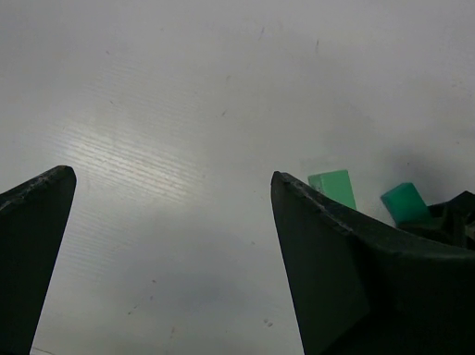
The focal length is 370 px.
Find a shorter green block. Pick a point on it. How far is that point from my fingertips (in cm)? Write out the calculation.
Where the fingertips would meet: at (170, 177), depth ~ 14.9 cm
Shorter green block: at (404, 202), depth ~ 36.5 cm
Forward = object depth - fingertip depth = 36.5 - 14.9 = 21.6 cm
Right of the fingertips ~ 22.8 cm
Down from the fingertips ~ 5.1 cm
Total distance = sqrt(forward**2 + right**2 + down**2) = sqrt(21.6**2 + 22.8**2 + 5.1**2) = 31.8 cm
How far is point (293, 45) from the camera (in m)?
0.403
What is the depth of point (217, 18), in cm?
40.3
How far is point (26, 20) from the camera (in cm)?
38.8
